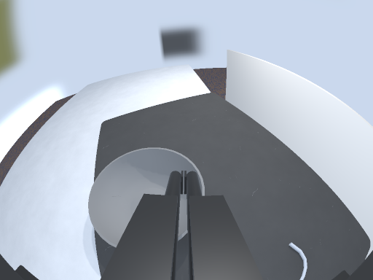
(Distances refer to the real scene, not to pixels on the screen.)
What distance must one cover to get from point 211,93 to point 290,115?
0.336m

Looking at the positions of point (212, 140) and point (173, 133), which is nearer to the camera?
point (212, 140)

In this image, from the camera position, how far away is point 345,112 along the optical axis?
9.10 inches

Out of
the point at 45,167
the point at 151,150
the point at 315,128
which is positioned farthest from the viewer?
the point at 315,128

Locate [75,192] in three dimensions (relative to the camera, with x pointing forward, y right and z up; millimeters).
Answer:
(230, -224, -106)

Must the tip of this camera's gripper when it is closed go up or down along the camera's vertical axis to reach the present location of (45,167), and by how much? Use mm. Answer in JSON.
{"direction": "down", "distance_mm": 42}

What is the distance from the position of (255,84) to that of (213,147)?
0.620 m

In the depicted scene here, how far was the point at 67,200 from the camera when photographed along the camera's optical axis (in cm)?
21.4

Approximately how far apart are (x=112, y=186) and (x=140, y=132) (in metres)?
0.182

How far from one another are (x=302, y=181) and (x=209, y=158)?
192 mm

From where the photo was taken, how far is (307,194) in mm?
188

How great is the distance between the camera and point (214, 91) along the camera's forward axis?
105.30 inches

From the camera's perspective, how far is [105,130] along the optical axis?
391mm

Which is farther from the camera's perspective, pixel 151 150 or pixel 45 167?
pixel 45 167

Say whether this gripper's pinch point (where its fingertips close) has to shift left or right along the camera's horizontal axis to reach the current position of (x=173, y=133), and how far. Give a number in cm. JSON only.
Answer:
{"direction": "left", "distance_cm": 2.8}

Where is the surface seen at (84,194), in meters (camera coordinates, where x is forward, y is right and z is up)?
(0.228, -0.197, -0.105)

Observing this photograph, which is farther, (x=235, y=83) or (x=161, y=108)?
(x=235, y=83)

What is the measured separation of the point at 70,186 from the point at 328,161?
703mm

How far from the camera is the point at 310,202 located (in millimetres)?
175

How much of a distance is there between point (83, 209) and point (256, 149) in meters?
0.360

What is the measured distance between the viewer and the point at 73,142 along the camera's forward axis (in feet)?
1.201

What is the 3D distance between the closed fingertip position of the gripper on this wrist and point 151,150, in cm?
11.7

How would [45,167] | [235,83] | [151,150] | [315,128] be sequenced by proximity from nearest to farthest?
1. [151,150]
2. [45,167]
3. [315,128]
4. [235,83]

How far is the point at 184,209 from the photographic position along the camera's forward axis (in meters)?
0.192

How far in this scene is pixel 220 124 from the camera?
367mm

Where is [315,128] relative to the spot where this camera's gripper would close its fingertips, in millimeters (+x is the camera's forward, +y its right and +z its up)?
(226, 436, 77)

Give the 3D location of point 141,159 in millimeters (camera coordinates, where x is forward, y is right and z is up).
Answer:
(242, -76, -33)
